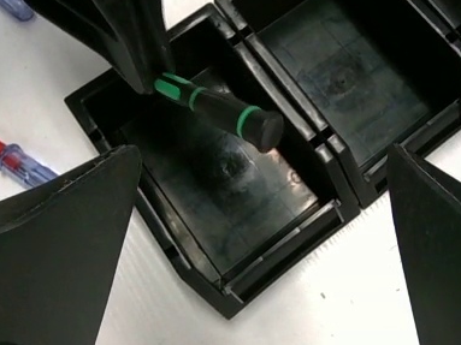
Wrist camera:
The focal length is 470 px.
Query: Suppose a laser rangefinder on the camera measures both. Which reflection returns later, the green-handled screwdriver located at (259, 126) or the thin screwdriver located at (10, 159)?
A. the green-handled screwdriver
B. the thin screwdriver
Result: B
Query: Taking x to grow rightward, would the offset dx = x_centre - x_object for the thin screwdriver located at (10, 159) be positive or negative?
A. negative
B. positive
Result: B
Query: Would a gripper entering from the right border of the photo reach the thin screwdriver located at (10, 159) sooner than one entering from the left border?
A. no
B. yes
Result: A
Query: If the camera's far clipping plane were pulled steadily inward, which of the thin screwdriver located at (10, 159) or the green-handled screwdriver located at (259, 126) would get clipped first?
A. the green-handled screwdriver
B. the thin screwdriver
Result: B
